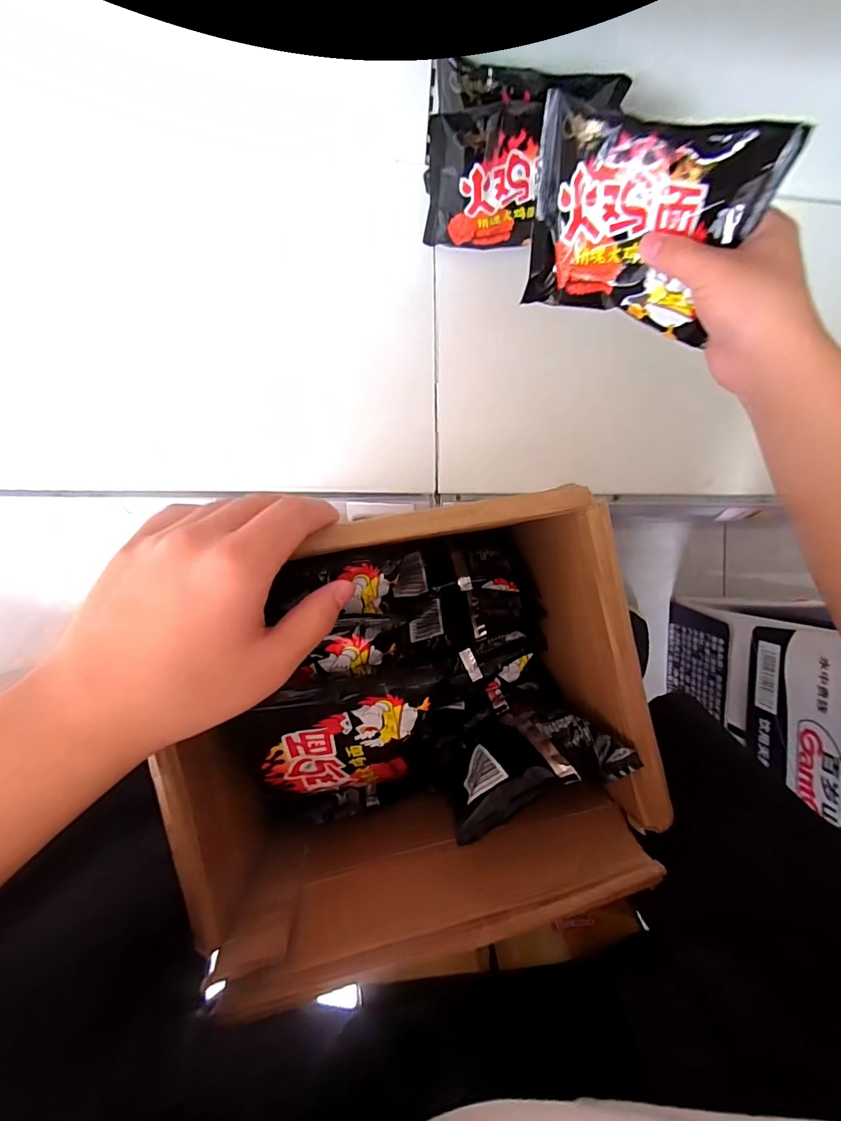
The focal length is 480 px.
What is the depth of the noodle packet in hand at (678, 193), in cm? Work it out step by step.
Endpoints: (543, 115), (804, 148)
Actual size ~ 18.6 cm
Size in the image = sqrt((804 - 543)**2 + (148 - 115)**2) = 263 px
Distance = focal length * actual size / size in the image = 480 * 18.6 / 263 = 33.9 cm
